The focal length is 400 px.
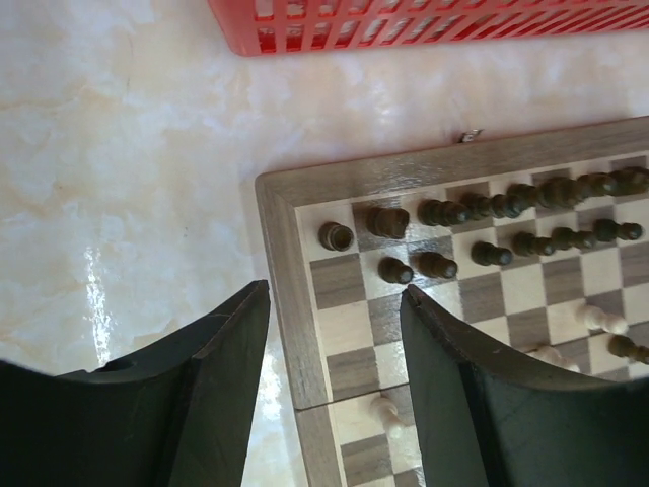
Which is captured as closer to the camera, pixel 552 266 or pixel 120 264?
pixel 120 264

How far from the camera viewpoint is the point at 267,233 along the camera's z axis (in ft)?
0.757

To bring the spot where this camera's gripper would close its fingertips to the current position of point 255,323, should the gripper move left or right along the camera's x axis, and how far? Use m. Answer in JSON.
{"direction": "left", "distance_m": 0.025}

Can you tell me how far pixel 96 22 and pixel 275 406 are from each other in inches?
10.21

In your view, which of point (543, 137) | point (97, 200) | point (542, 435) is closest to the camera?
point (542, 435)

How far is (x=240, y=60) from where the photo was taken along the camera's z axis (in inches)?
9.61

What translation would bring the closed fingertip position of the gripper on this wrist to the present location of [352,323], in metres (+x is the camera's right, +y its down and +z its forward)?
(0.013, 0.029, 0.093)

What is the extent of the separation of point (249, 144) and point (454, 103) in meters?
0.142

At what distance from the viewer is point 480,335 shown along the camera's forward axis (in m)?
0.095

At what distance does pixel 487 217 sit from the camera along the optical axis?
24.1cm

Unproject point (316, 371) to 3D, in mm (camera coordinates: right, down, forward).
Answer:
(-8, 78, 241)

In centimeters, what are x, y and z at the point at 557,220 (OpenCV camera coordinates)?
(15.2, -1.6, 26.3)

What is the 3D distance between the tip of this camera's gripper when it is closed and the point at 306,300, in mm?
90

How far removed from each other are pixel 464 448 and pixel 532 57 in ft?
0.961

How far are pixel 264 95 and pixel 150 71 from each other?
0.224ft

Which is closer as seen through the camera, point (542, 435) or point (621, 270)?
point (542, 435)

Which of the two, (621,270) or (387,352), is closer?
(387,352)

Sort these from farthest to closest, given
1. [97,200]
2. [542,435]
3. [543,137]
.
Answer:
[543,137]
[97,200]
[542,435]

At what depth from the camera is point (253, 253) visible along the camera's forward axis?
0.833 ft

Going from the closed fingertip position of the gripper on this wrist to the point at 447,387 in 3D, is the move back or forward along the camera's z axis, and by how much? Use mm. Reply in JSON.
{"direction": "back", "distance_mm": 65}

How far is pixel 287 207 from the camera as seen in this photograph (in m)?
0.231

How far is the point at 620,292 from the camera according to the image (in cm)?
27.6

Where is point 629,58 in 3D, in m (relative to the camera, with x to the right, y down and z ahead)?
(0.224, -0.139, 0.293)

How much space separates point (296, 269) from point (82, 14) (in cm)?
19.2

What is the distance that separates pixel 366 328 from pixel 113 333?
6.15 inches

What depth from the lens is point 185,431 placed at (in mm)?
70

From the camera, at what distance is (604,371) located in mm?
278
